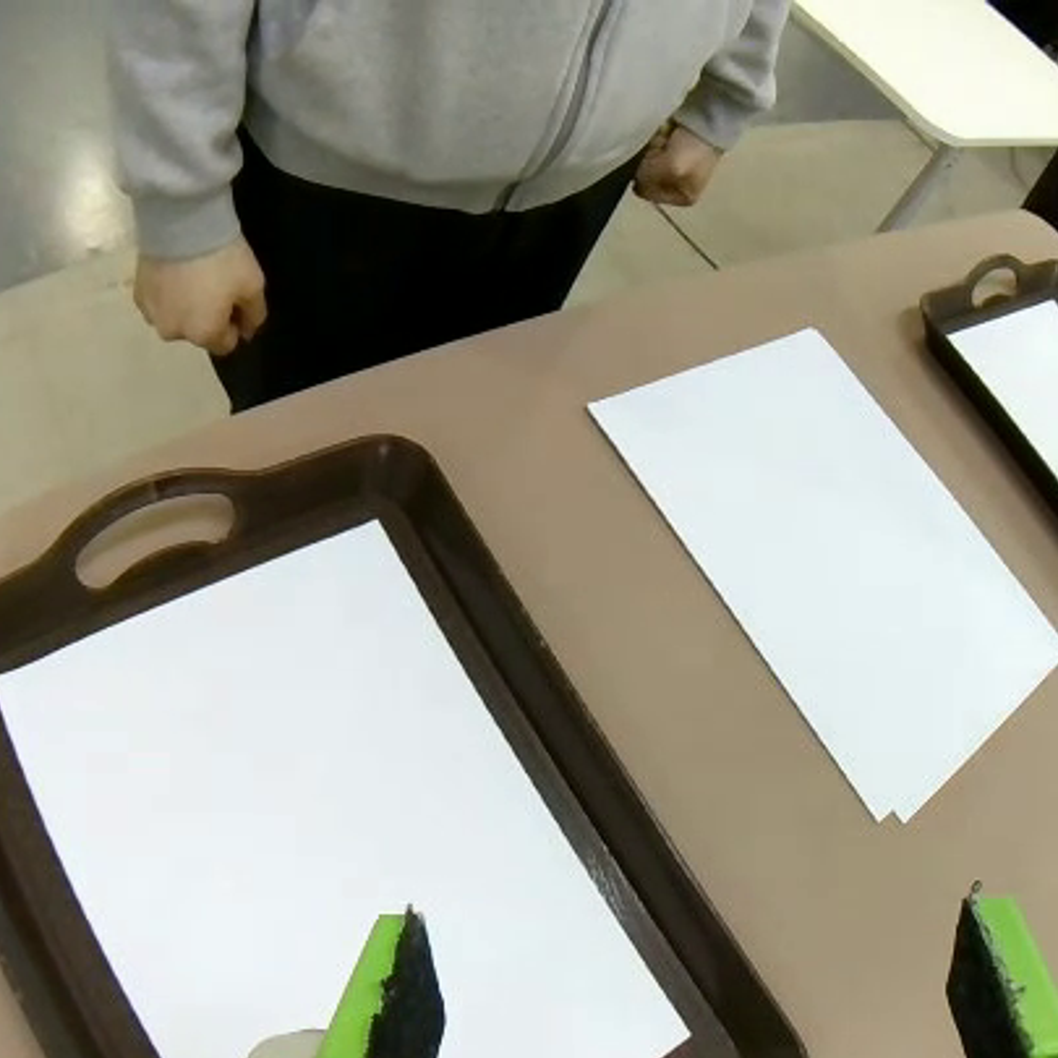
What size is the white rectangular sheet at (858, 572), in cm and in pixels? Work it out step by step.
Physical size ≈ 30.0 cm
Opposite edges: (712, 363), (978, 744)
Apparent size = √((978 - 712)² + (744 - 363)²) = 465 px
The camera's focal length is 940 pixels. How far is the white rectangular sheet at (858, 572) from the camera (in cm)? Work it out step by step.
Distance = focal length × physical size / apparent size = 940 × 30.0 / 465 = 60.6 cm
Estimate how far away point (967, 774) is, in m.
0.548
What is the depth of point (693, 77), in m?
0.601
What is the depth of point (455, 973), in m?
0.387
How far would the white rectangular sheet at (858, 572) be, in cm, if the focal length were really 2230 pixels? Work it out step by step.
Distance = focal length × physical size / apparent size = 2230 × 30.0 / 465 = 143.9 cm
